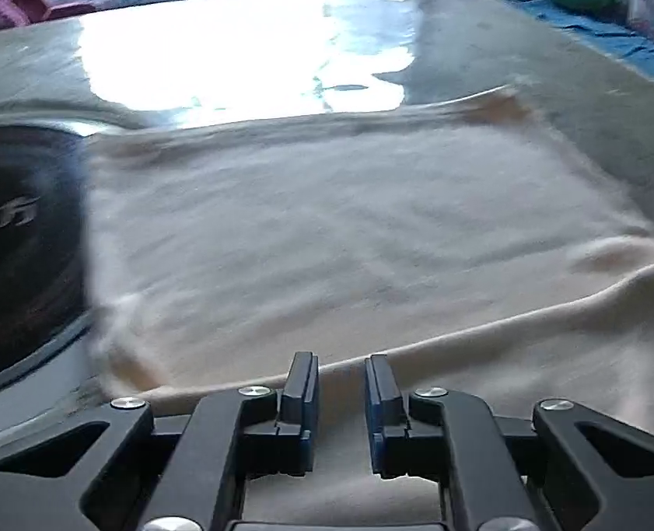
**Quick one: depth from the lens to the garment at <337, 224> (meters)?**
0.270 meters

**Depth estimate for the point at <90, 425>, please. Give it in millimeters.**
92 millimeters

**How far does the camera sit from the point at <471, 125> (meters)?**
0.363 meters

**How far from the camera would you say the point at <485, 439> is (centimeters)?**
9.2 centimeters

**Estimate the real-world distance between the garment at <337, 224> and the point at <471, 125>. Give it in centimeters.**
14.8 centimeters

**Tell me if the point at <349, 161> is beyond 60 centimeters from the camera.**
nope

